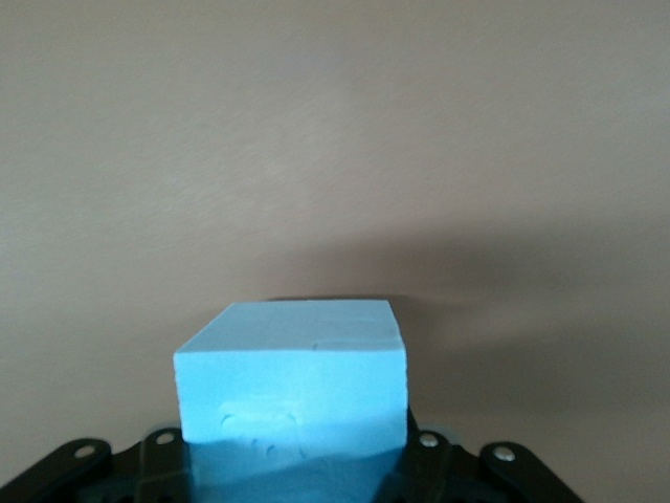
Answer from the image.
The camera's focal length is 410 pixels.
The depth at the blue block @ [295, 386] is 106 millimeters.
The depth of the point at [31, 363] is 185 millimeters.
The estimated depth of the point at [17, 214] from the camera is 180 millimeters.
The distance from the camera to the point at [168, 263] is 177 millimeters.
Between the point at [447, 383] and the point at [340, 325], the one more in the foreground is the point at [340, 325].
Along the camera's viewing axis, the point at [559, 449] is 174 millimeters out.
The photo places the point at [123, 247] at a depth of 178 millimeters.
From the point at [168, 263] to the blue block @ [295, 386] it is 100 millimeters.
